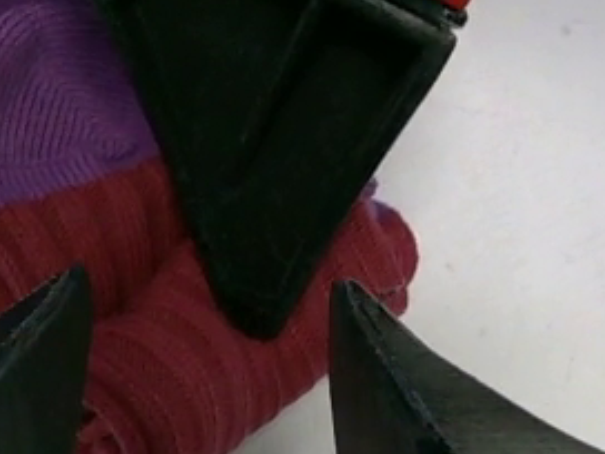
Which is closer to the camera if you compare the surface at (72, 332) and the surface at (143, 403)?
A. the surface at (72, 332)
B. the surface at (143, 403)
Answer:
A. the surface at (72, 332)
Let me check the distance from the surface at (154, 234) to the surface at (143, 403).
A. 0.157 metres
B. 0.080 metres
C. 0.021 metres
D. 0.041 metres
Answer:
D. 0.041 metres
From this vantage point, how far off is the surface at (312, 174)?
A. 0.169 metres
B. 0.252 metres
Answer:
A. 0.169 metres
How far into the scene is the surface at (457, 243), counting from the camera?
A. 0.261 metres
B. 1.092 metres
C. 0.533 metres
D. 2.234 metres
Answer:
A. 0.261 metres
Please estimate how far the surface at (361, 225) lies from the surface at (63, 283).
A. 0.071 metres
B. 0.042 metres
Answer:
A. 0.071 metres
